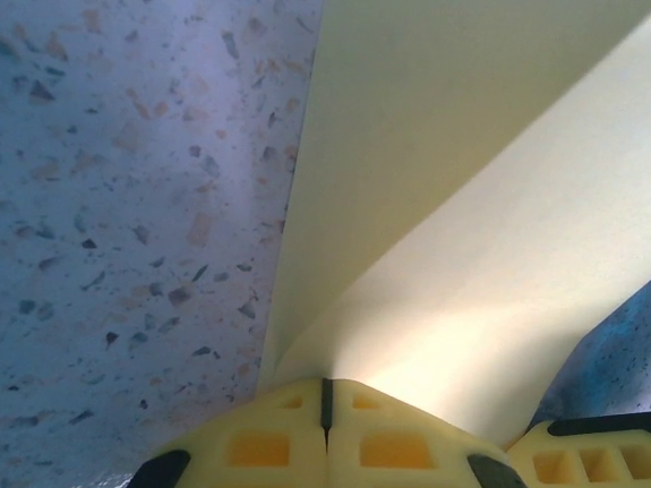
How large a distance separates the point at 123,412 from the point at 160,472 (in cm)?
1.9

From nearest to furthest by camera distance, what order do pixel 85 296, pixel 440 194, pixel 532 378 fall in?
pixel 85 296, pixel 440 194, pixel 532 378

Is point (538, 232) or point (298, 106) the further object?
point (538, 232)

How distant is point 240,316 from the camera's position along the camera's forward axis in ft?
0.26

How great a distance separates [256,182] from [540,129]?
0.219 feet

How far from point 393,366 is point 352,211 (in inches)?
1.63

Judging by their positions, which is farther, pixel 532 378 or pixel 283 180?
pixel 532 378

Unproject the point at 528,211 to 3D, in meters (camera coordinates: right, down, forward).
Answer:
(0.049, -0.008, 0.106)

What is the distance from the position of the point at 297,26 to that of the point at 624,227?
4.79 inches

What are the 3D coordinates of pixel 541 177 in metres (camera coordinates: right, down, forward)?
(0.051, -0.016, 0.104)

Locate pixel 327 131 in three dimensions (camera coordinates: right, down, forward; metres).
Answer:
(0.000, -0.019, 0.074)

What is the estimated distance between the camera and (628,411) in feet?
0.63

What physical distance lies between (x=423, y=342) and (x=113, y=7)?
8.8 cm

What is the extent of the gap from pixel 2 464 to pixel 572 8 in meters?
0.13

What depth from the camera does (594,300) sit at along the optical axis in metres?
0.14

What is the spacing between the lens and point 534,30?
8.7cm

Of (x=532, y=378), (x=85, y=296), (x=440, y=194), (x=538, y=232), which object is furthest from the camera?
(x=532, y=378)

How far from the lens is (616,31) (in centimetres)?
9.8

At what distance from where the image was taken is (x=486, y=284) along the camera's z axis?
0.355 ft

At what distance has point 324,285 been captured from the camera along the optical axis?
84 mm

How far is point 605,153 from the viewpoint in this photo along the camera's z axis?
4.50 inches

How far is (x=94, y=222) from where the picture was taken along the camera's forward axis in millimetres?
61

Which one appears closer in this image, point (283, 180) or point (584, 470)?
point (283, 180)
